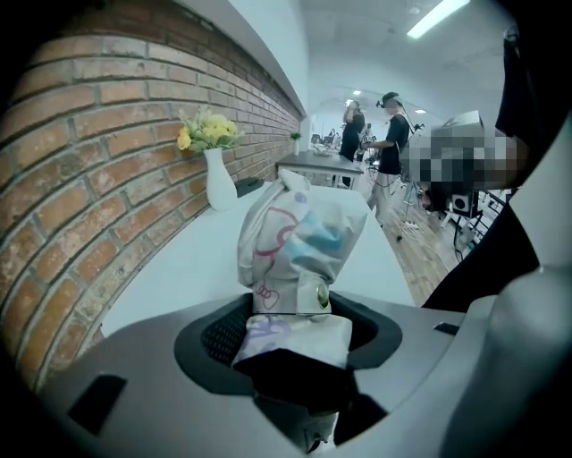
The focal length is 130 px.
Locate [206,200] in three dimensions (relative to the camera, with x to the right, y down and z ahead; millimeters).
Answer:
(-287, -99, 433)

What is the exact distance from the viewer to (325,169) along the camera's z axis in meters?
1.098

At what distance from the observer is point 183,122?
9.42 inches

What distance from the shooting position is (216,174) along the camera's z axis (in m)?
0.374

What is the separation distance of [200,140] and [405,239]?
2253 mm

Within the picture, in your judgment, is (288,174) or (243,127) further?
(243,127)

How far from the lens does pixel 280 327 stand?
6.3cm

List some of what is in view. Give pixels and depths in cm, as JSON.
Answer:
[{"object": "umbrella", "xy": [299, 237], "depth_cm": 8.1}]

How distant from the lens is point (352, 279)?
0.237 meters

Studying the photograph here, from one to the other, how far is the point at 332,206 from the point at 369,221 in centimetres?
38.7

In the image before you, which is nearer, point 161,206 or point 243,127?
point 161,206

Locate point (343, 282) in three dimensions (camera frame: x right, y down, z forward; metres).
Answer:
(0.107, 0.101, 0.234)

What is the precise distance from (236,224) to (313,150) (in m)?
2.214

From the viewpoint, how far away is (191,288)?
0.213 meters

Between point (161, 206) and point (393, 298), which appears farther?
point (161, 206)

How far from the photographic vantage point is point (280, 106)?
0.996 meters

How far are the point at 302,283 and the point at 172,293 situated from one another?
274mm

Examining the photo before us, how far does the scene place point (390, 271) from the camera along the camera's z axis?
245 mm
